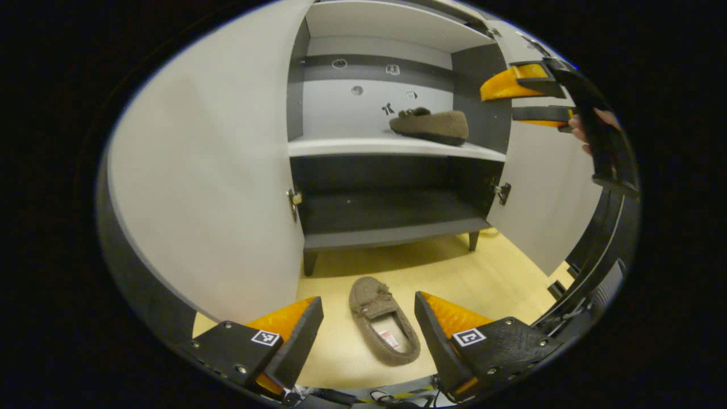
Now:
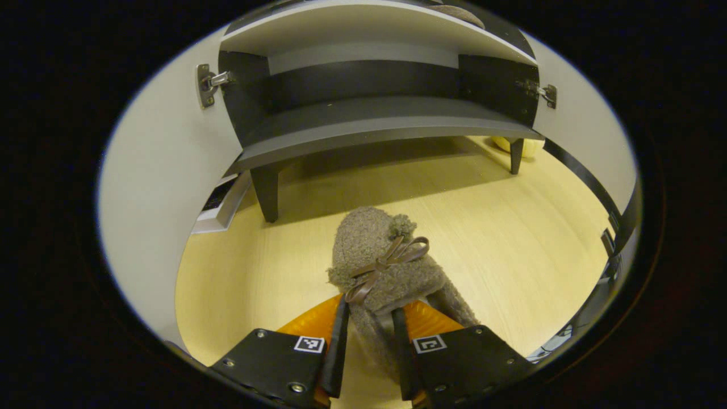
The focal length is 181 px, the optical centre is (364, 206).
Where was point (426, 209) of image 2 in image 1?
[402, 277]
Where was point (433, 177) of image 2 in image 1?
[410, 256]
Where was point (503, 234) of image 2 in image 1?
[447, 293]
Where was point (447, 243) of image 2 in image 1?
[409, 296]
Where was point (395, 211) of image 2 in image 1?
[383, 277]
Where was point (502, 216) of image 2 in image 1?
[451, 282]
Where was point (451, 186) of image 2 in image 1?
[420, 262]
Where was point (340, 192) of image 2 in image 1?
[352, 263]
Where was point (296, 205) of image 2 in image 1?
[325, 268]
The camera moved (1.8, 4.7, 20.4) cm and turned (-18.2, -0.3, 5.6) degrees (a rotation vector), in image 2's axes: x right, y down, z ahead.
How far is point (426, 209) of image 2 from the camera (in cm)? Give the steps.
Match in image 1: (402, 277)
Lens distortion: too large to triangulate
Depth: about 24.8 cm
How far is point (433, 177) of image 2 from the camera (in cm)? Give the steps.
Match in image 1: (410, 256)
Lens distortion: too large to triangulate
Depth: about 30.0 cm
